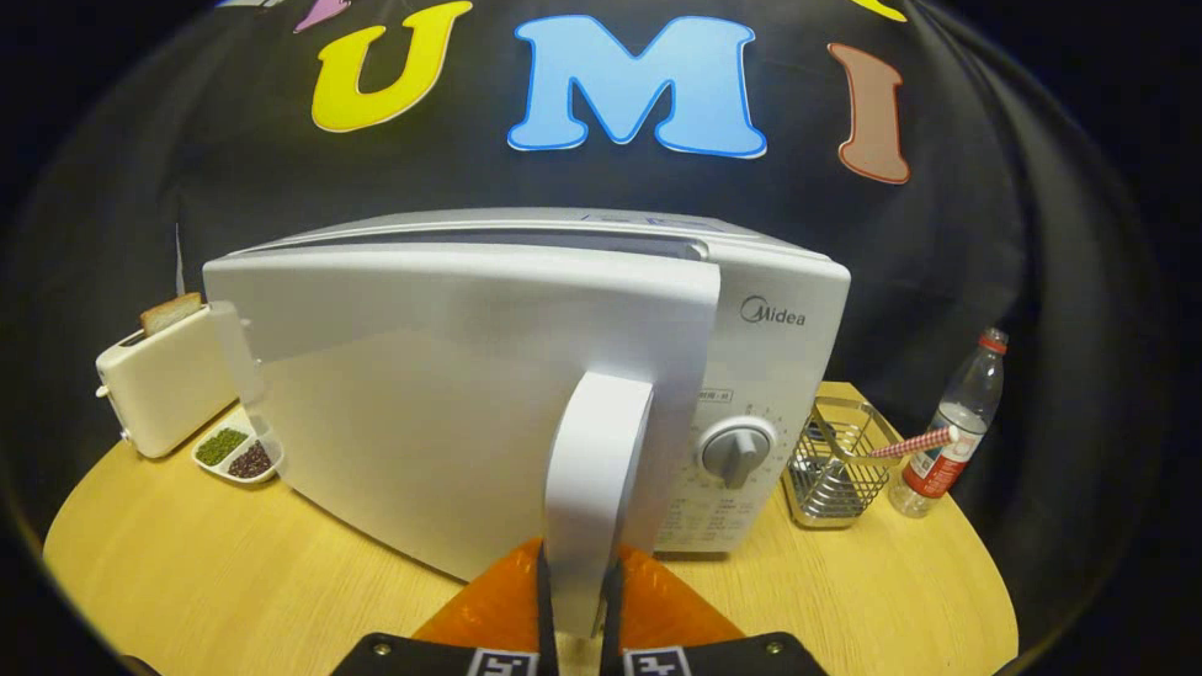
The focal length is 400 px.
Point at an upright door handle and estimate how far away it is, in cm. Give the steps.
Location: (596, 469)
Edge pixels: (545, 495), (623, 512)
Apparent span = sqrt((623 - 545)**2 + (512 - 495)**2) = 80 px
Actual span ~ 2.0 cm
Depth = focal length * actual span / apparent span = 400 * 2.0 / 80 = 10.0 cm
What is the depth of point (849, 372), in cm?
53.8
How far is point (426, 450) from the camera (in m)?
0.15
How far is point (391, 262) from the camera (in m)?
0.11
